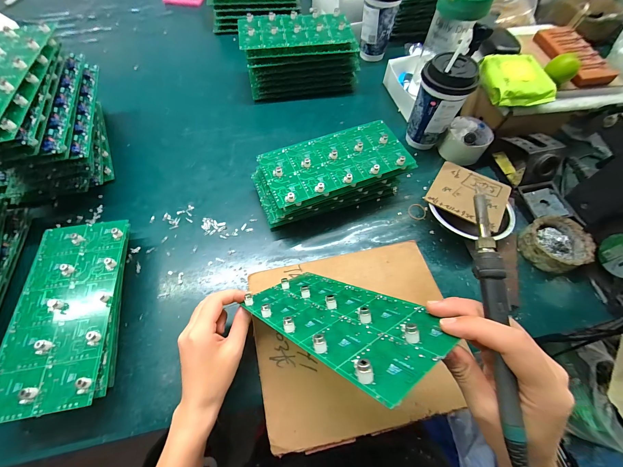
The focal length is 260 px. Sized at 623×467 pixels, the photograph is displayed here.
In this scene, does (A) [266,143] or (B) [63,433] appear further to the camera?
(A) [266,143]

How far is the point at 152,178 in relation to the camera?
48.8 cm

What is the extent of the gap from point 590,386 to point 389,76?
0.746 metres

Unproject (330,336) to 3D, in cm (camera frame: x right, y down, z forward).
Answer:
(1.5, 8.4, 21.5)

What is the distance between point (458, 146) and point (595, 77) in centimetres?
25.2

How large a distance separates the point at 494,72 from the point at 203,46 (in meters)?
0.704

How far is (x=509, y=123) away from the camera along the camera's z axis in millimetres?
495

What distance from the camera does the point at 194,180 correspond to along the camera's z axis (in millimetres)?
492

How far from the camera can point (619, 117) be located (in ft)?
1.341

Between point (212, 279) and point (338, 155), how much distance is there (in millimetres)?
273

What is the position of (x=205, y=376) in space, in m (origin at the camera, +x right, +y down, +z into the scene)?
(-0.106, 0.144, 0.266)

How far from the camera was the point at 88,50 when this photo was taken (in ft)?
2.261

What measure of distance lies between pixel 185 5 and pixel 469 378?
45.08 inches

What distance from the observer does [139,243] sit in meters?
0.420

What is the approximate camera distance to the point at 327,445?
286 mm

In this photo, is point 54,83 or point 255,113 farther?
point 255,113

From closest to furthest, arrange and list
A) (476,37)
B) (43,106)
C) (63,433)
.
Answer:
1. (63,433)
2. (43,106)
3. (476,37)

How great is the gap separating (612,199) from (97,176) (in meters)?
0.824

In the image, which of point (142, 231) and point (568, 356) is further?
point (568, 356)

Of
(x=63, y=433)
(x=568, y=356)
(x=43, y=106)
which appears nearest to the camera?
(x=63, y=433)

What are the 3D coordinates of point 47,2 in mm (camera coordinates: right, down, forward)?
(-815, -711, 816)

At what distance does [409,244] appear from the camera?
1.351ft

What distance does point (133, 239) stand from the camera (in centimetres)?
42.1
